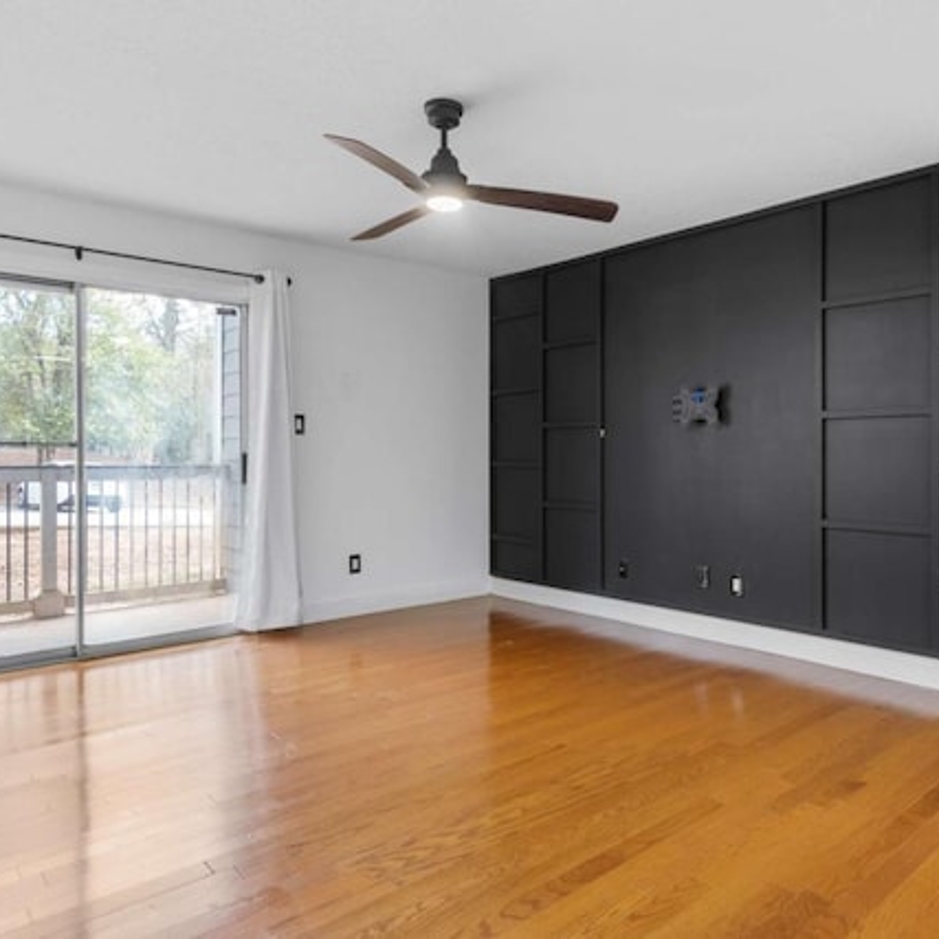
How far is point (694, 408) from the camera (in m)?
4.898
